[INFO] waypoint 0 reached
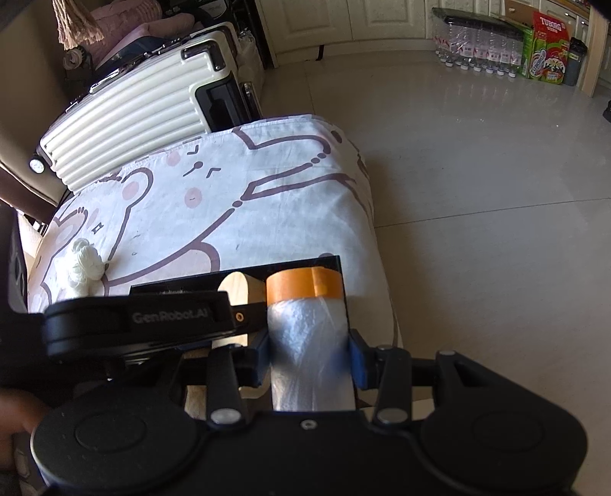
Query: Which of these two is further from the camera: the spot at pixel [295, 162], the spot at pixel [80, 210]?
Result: spot at pixel [80, 210]
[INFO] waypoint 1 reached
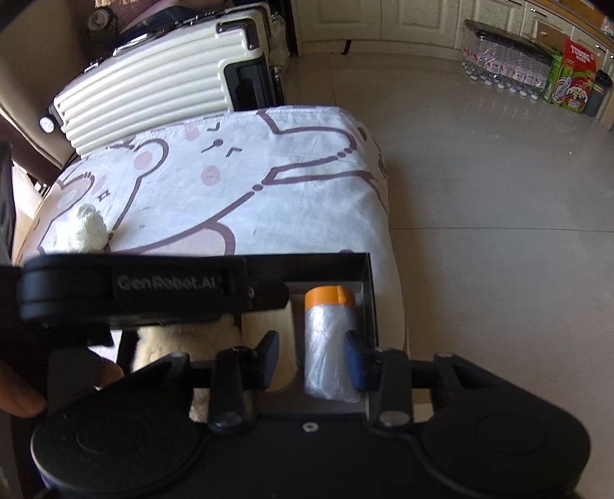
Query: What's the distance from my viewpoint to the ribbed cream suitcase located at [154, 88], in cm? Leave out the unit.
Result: 38.2
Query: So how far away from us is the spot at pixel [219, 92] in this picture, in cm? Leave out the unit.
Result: 41.4
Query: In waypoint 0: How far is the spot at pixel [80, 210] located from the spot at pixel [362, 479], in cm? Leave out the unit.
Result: 67.9
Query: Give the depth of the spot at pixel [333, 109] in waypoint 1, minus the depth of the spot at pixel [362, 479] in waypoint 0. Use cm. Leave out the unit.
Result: 38.6
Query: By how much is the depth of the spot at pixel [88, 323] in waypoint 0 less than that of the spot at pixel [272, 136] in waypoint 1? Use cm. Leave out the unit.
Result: 34.0
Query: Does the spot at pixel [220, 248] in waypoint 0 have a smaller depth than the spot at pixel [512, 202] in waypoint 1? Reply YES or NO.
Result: YES
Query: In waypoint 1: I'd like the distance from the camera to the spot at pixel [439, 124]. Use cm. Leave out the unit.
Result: 68.3
